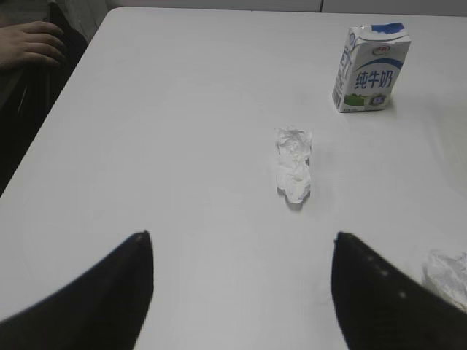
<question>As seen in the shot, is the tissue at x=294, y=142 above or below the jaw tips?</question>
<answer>above</answer>
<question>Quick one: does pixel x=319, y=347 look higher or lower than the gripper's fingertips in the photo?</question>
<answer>lower</answer>
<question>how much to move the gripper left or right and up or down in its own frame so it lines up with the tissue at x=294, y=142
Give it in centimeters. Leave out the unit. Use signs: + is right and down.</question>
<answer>6.6, 5.4</answer>
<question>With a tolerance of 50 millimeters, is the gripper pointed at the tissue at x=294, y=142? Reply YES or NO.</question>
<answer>NO</answer>
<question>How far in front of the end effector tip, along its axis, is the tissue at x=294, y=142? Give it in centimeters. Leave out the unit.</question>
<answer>29.6</answer>
